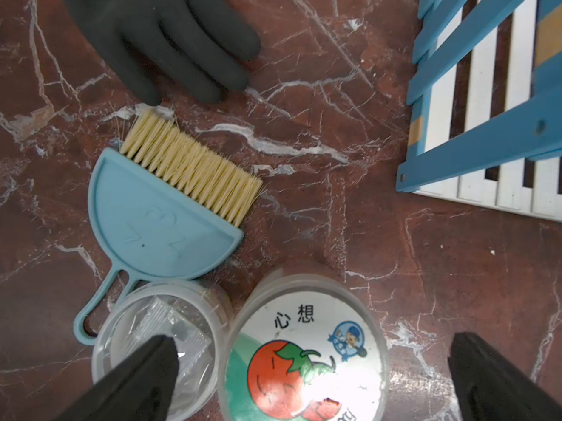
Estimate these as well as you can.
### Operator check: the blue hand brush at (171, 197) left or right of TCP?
left

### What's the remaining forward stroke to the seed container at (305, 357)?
2.5 centimeters

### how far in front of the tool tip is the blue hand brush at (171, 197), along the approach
12.8 centimeters

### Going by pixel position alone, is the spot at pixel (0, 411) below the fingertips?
yes

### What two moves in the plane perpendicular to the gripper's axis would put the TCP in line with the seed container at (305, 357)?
0.4 centimeters to the left, then 4.1 centimeters down

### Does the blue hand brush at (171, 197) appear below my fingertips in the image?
no

